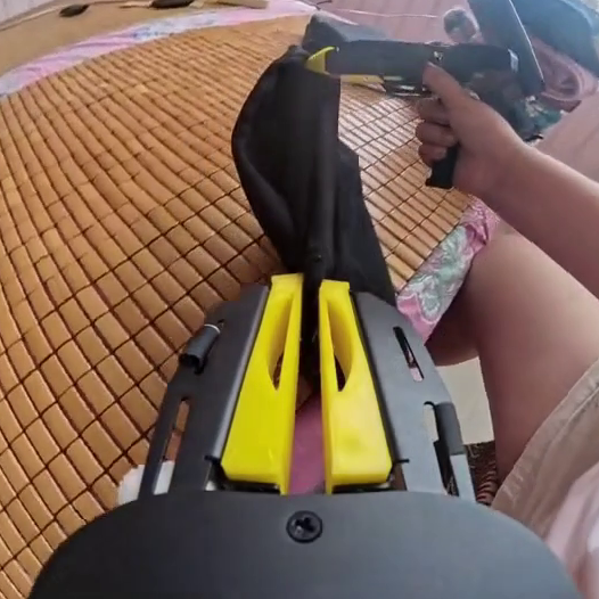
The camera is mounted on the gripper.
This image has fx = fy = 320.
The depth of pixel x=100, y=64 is 52.3 cm.
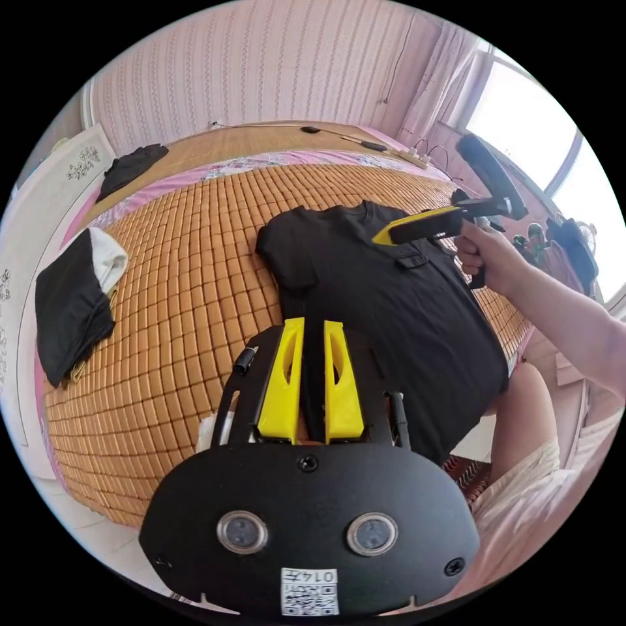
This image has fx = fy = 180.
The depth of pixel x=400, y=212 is 44.3 cm.
